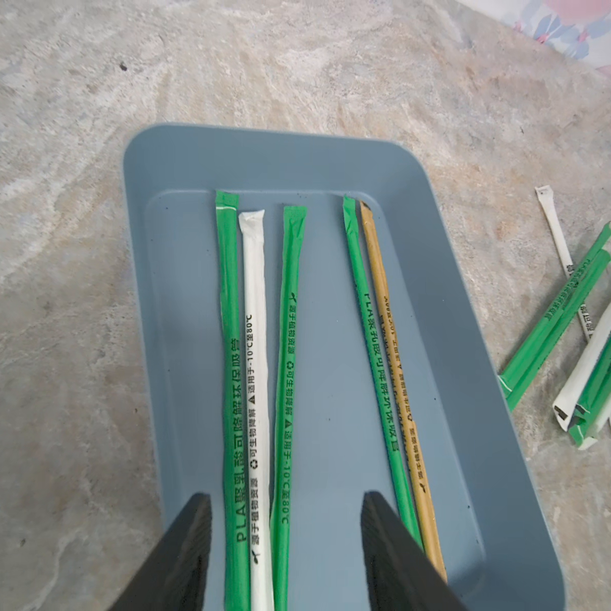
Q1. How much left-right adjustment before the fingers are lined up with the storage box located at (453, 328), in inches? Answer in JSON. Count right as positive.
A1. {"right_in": 4.0}

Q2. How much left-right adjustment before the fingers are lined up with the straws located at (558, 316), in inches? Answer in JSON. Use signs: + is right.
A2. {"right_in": 8.8}

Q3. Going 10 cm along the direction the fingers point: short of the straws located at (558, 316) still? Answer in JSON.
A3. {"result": true}

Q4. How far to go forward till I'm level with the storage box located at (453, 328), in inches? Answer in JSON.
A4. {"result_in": 4.8}

